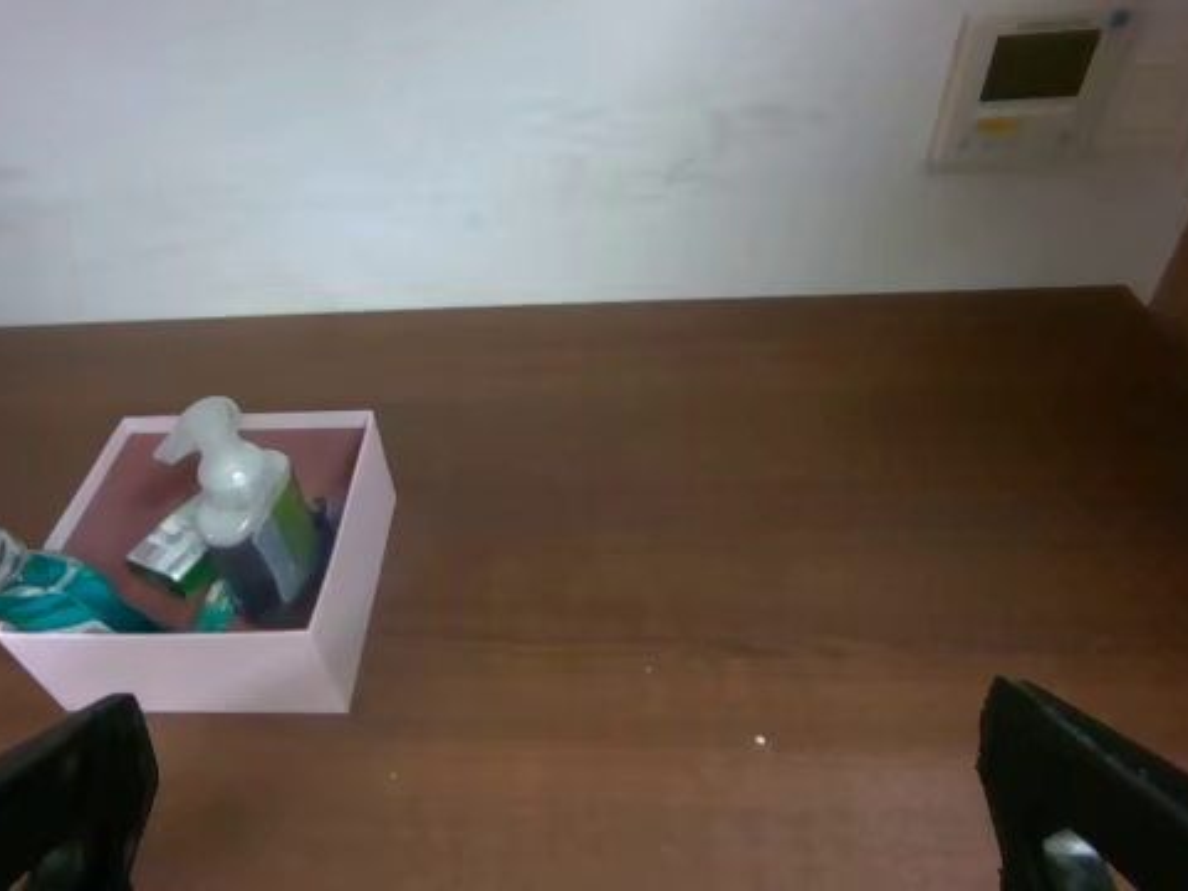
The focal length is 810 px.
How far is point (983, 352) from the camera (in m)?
0.736
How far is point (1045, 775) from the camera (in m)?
0.081
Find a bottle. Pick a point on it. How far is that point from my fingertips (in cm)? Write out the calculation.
Where the fingertips would meet: pixel (533, 737), depth ≈ 9.5 cm
Bottle: pixel (253, 516), depth ≈ 50.0 cm
Ahead = object depth - fingertip depth = 50.0 - 9.5 = 40.5 cm
Right of the fingertips ≈ -17.5 cm
Down from the fingertips ≈ 1.1 cm
Total distance = √(ahead² + right² + down²) = √(40.5² + (-17.5)² + 1.1²) = 44.1 cm
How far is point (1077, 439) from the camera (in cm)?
64.6
